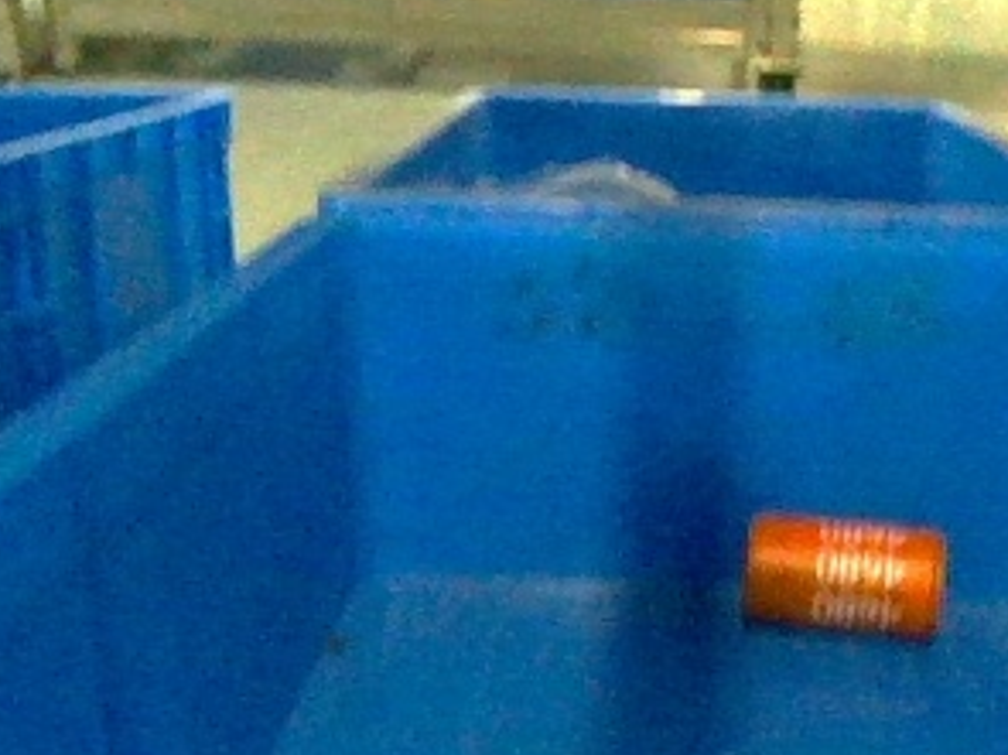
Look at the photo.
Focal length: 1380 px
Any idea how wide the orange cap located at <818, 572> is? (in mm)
Somewhere near 43 millimetres.
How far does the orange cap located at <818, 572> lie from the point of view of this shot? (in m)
It's 0.538 metres away.
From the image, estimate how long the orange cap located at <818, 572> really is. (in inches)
I'd say 3.0 inches.
